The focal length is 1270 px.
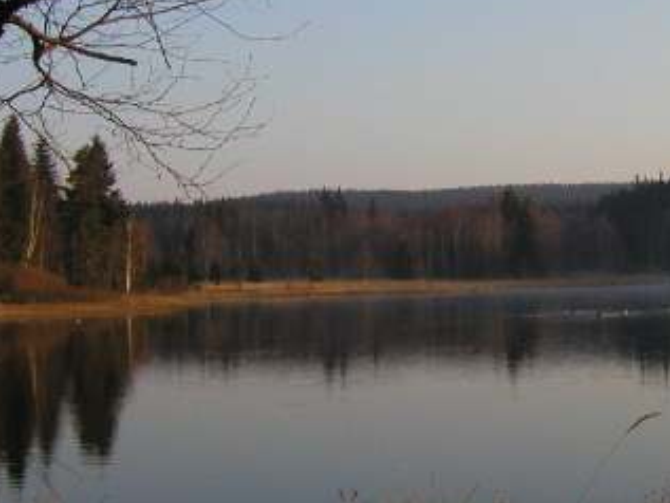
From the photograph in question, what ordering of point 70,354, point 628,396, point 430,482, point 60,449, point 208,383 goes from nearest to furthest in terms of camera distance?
point 430,482
point 60,449
point 628,396
point 208,383
point 70,354

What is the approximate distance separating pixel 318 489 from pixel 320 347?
29795 mm

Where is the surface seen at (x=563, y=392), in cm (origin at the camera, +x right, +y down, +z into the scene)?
(516, 318, 2862)

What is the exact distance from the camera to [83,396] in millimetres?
31374

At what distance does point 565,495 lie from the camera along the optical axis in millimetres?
15327

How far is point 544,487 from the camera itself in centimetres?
1614

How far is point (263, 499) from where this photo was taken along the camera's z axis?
1646cm

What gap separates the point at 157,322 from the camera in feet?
229

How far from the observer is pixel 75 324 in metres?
67.8

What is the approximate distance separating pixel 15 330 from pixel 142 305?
824 inches

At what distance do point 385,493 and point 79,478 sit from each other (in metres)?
5.10

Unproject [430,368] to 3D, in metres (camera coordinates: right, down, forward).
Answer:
(2.75, 3.36, 36.68)

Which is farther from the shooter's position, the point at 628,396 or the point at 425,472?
the point at 628,396

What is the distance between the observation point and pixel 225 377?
3624 cm

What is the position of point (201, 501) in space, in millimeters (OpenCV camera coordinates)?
(-1634, 3120, 16445)

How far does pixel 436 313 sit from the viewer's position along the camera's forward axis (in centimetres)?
7468

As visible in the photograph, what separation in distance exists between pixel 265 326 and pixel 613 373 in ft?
104

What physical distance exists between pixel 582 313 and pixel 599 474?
51.7m

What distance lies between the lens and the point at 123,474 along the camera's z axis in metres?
19.3

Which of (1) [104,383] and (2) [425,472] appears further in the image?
(1) [104,383]

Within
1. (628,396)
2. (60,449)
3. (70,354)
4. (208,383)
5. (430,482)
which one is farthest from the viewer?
(70,354)

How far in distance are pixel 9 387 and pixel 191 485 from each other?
16.9 metres

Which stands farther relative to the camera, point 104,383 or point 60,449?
point 104,383
